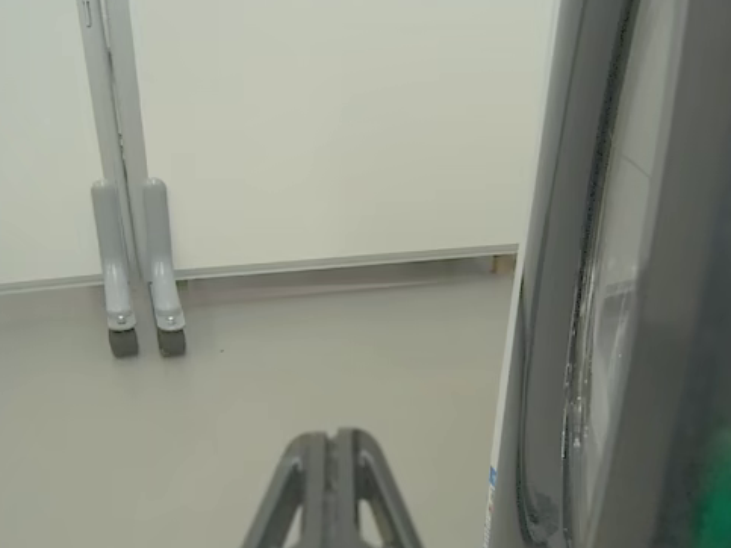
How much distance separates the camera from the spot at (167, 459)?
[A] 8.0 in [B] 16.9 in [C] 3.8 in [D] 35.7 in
[D] 35.7 in
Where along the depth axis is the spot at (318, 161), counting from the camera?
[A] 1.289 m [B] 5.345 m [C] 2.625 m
[A] 1.289 m
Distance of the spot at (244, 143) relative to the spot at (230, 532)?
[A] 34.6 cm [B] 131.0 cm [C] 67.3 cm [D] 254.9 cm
[C] 67.3 cm
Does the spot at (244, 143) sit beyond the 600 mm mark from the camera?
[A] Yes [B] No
[A] Yes
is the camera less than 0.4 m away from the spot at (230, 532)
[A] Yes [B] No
[B] No
